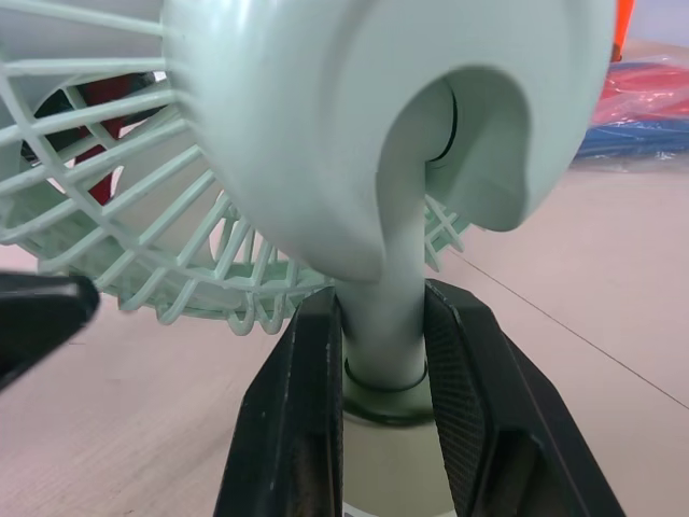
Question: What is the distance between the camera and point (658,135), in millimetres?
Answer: From where the picture was taken, point (658,135) is about 288 mm away.

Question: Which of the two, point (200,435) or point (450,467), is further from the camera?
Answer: Of point (200,435) and point (450,467), the camera is farther from point (200,435).

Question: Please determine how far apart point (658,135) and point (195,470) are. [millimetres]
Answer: A string stretched from point (658,135) to point (195,470) would measure 353 mm.

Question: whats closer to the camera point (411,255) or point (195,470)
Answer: Of point (411,255) and point (195,470), the camera is closer to point (411,255).

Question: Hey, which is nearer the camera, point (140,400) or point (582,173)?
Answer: Of point (140,400) and point (582,173), the shallower in depth is point (140,400).

